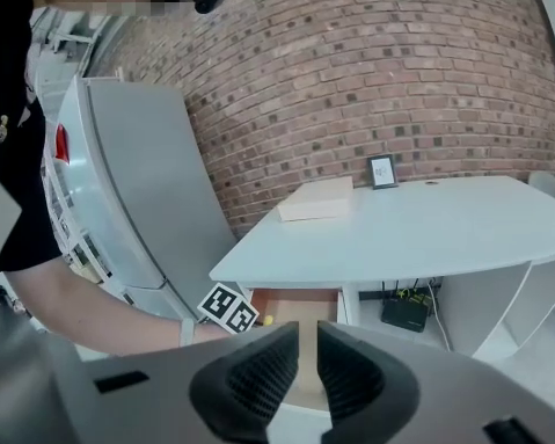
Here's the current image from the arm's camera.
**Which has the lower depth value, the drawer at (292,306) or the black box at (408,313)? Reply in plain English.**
Of the drawer at (292,306) and the black box at (408,313), nearest the camera position is the drawer.

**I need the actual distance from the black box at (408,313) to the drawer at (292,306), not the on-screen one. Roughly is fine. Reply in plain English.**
The Euclidean distance from the black box at (408,313) to the drawer at (292,306) measures 77 cm.

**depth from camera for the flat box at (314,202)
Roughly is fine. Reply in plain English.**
The distance from the camera to the flat box at (314,202) is 55 cm.

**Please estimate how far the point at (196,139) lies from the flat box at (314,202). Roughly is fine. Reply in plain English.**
The direct distance between the point at (196,139) and the flat box at (314,202) works out to 82 cm.

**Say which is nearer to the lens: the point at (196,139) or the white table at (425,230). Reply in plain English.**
Between the point at (196,139) and the white table at (425,230), the one more in the foreground is the white table at (425,230).

